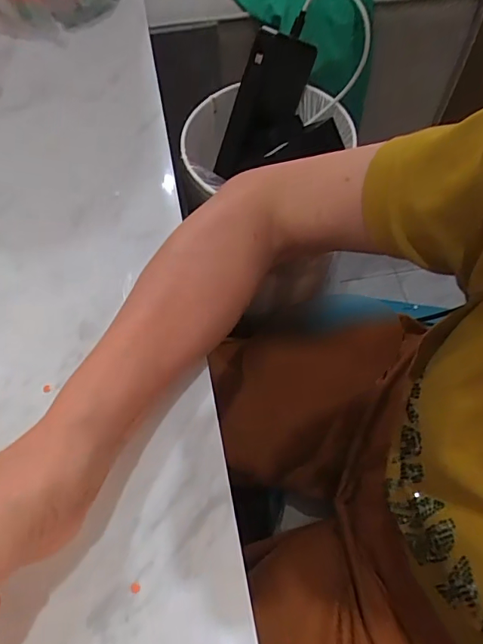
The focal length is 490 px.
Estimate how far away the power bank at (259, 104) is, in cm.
48.0
